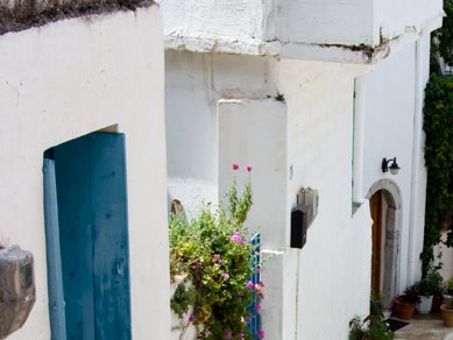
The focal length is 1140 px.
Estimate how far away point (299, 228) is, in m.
10.406
